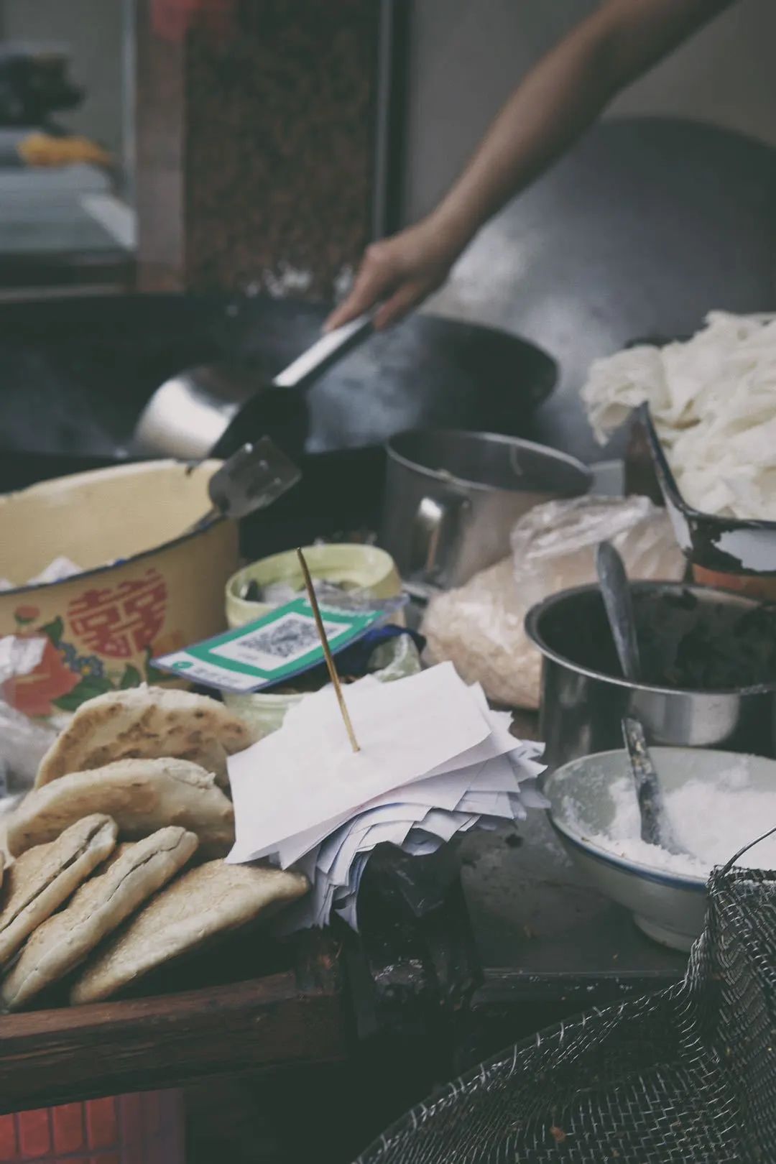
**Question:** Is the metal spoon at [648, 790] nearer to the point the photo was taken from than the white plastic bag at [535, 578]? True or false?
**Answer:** true

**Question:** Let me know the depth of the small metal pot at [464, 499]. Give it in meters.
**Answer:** 1.305 m

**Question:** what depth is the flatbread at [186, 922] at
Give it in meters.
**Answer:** 0.916 m

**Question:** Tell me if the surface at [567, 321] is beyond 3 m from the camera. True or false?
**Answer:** false

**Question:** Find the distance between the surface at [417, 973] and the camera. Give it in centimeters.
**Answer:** 94.4 cm

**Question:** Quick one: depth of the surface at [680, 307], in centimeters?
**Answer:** 184.5 cm

